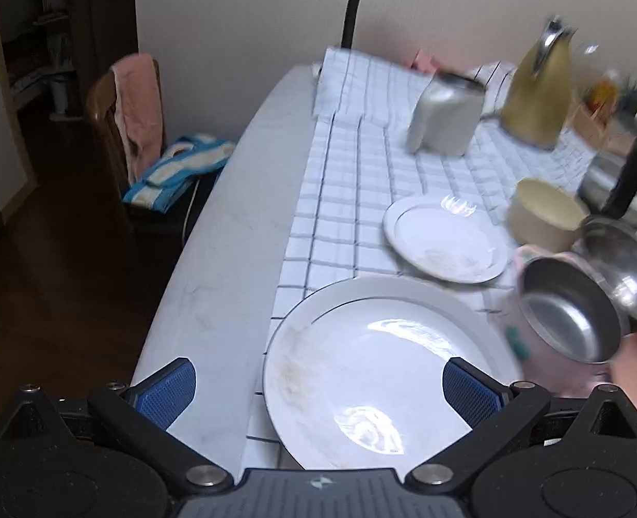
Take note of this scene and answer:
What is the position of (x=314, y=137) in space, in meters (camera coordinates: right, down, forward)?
(-0.007, -0.193, 0.595)

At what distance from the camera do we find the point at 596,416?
0.068m

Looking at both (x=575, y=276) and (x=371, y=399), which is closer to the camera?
(x=371, y=399)

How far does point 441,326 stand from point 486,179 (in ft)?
1.042

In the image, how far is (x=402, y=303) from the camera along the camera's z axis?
1.181 ft

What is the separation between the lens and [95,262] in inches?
53.54

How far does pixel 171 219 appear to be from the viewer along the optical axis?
87.0cm

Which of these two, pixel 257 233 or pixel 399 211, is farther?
pixel 399 211

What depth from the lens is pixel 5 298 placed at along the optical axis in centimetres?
115.0

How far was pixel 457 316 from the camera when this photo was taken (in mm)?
343

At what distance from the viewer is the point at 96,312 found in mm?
1196

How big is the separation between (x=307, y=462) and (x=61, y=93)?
315.4cm

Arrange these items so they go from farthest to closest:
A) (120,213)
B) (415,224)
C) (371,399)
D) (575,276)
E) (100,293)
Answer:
1. (100,293)
2. (120,213)
3. (415,224)
4. (575,276)
5. (371,399)

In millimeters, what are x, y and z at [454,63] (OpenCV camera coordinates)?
(387, -558, 955)

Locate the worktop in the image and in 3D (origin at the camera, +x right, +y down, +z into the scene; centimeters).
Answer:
[201,286], at (-11.2, 2.6, 35.8)

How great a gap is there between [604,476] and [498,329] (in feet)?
1.065

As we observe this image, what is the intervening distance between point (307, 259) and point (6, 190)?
1919 mm

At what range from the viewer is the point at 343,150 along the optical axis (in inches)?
22.59
